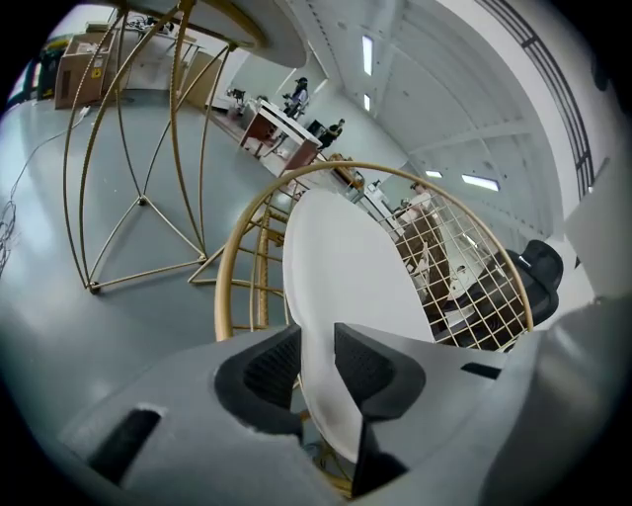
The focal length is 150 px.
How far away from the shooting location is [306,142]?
1145mm

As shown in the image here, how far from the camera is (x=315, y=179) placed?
129.91 inches

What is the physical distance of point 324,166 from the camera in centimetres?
27.2

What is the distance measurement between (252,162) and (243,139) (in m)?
0.32

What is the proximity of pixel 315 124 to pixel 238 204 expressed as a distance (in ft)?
21.46

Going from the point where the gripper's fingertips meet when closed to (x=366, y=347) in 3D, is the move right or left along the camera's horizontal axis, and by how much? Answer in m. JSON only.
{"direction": "right", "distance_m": 0.020}

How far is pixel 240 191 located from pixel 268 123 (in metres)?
0.96

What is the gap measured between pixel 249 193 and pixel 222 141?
2.441 ft

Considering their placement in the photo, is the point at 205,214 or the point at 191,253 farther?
the point at 205,214

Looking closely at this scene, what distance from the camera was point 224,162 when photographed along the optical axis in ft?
3.31

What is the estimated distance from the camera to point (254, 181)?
113.5 centimetres

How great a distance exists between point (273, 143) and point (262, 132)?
17.1cm

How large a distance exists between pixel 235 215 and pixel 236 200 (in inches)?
5.62

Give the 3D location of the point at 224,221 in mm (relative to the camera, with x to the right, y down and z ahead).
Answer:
(-520, -170, 787)

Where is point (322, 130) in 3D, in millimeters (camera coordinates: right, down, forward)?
(333, -4998, 5244)

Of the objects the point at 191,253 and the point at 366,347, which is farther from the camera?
the point at 191,253

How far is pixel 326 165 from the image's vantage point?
27.4 cm

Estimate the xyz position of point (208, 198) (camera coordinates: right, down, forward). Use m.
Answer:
(-0.640, -0.323, 0.774)

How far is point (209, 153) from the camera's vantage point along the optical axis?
937 millimetres

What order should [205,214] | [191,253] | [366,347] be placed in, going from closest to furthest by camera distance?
1. [366,347]
2. [191,253]
3. [205,214]

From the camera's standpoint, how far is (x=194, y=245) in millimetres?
610

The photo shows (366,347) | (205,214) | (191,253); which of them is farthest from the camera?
(205,214)

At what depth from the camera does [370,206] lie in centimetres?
119.9

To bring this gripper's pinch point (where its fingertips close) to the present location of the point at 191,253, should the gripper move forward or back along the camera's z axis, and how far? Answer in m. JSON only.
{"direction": "forward", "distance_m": 0.479}

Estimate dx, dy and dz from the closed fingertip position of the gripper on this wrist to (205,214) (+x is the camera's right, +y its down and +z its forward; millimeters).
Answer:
(-614, -256, 611)
